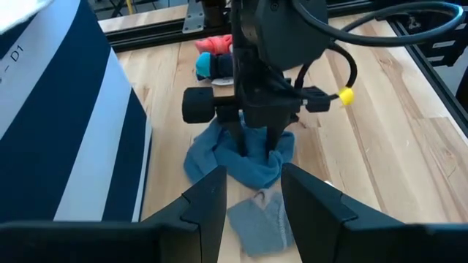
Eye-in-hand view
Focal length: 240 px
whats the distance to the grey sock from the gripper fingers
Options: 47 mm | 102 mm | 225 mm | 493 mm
225 mm

